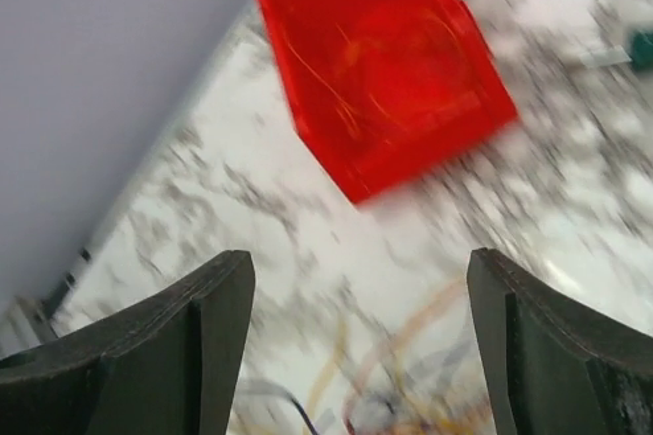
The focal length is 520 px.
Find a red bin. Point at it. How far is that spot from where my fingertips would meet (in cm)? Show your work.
Where the fingertips would meet: at (360, 263), depth ≈ 14.9 cm
Red bin: at (394, 89), depth ≈ 38.9 cm
Ahead = object depth - fingertip depth = 38.9 - 14.9 = 24.0 cm
Right of the fingertips ≈ 1.6 cm
Down from the fingertips ≈ -9.8 cm
Total distance = √(ahead² + right² + down²) = √(24.0² + 1.6² + (-9.8)²) = 26.0 cm
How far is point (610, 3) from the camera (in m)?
0.335
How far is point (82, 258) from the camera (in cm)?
54.3
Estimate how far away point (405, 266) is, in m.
0.345
